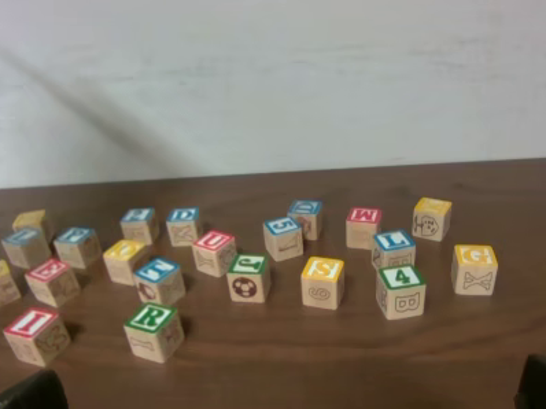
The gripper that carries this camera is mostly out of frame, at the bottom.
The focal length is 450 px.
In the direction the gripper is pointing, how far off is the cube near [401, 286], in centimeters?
About 22.3 cm, forward only.
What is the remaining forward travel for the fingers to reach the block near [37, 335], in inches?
7.7 in along the approach axis.
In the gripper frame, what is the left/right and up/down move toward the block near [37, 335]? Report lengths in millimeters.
You'd move 182 mm left and 128 mm down.
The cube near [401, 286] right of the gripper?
yep
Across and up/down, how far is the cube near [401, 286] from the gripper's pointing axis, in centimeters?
Shift 8.9 cm right and 10.0 cm down.
